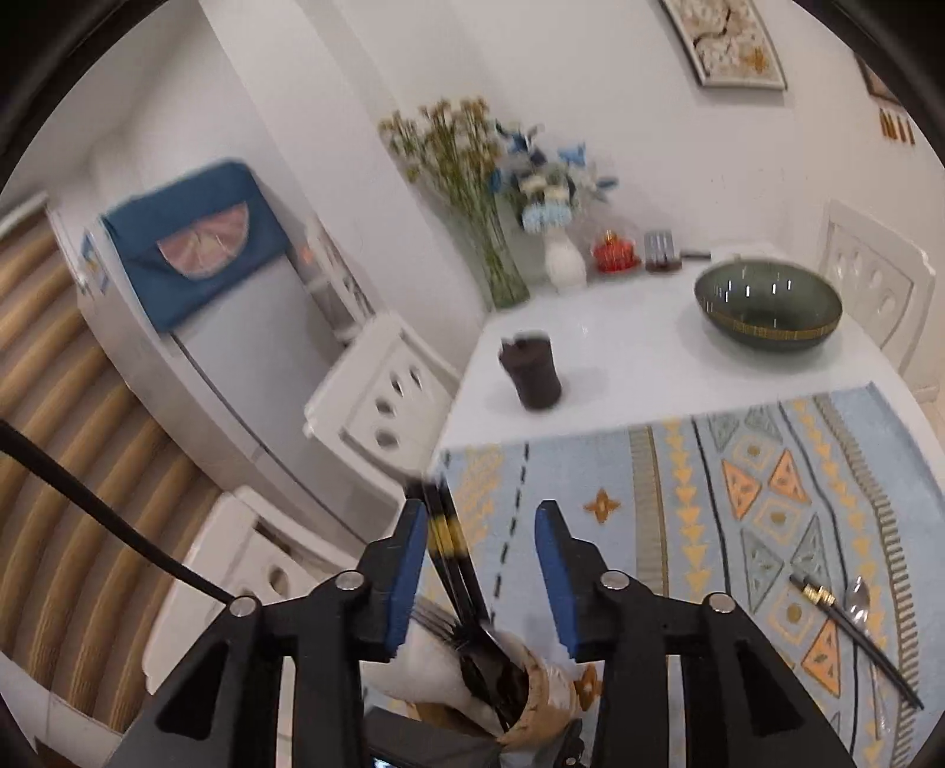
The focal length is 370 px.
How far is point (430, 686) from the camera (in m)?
0.177
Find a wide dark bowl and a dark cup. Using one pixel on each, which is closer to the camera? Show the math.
Wide dark bowl: pixel (762, 302), depth ≈ 43.5 cm
Dark cup: pixel (526, 358), depth ≈ 48.5 cm
Comparison: 43.5 < 48.5
Closer: wide dark bowl
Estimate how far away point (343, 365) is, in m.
0.579
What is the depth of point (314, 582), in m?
0.492
